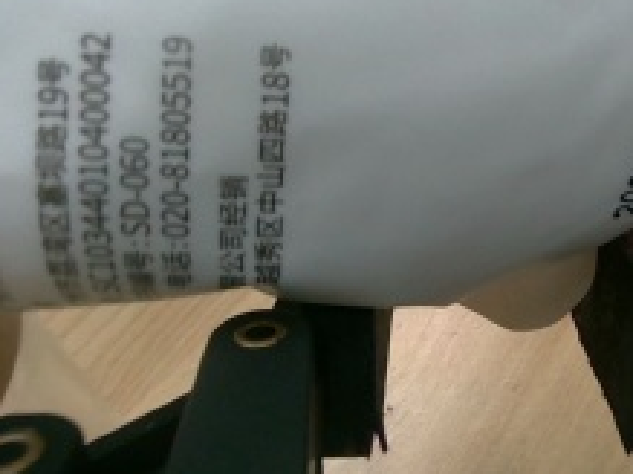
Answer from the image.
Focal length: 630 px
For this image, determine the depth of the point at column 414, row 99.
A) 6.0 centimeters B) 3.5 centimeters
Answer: A) 6.0 centimeters
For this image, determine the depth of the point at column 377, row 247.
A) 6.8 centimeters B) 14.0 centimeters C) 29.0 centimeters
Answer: A) 6.8 centimeters
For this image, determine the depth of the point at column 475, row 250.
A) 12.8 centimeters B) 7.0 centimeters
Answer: B) 7.0 centimeters
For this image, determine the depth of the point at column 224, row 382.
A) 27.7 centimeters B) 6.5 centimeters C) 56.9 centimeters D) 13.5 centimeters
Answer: B) 6.5 centimeters
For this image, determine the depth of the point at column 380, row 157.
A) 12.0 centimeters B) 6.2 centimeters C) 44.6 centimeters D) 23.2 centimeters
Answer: B) 6.2 centimeters
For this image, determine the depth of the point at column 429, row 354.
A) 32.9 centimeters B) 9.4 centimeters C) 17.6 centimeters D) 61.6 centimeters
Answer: C) 17.6 centimeters
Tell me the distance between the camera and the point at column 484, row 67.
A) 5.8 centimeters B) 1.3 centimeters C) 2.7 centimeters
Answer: A) 5.8 centimeters
